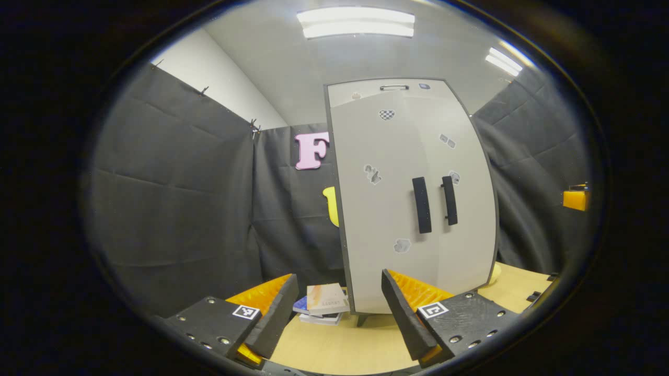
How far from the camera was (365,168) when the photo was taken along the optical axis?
471mm

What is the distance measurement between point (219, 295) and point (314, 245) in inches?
30.56

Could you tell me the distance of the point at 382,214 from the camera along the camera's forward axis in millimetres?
441

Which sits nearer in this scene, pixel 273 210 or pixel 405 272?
pixel 405 272

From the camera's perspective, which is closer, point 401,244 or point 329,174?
point 401,244

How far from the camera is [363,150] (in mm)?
478

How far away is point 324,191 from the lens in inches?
46.19

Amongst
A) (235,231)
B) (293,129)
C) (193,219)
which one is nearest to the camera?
(193,219)

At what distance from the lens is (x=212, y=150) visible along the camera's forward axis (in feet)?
2.67

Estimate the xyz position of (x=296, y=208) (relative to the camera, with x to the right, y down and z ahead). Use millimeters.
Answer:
(-277, 136, 1147)

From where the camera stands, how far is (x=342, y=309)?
0.60m

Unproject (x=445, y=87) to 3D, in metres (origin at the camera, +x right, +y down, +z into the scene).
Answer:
(0.468, -0.503, 0.463)

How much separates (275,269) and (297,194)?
0.68 metres

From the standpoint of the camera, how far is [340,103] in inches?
22.85

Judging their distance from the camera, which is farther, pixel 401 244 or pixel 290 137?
pixel 290 137

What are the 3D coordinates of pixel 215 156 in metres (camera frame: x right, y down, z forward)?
(-0.755, -0.252, 0.837)

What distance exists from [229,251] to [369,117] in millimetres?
1074

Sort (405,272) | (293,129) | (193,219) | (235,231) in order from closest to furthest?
(405,272), (193,219), (235,231), (293,129)

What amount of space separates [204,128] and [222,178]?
0.40 m

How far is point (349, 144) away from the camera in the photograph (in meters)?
0.50

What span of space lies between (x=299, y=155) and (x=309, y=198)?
389mm

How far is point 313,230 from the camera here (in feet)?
3.71

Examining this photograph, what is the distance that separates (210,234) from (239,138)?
81.5 cm
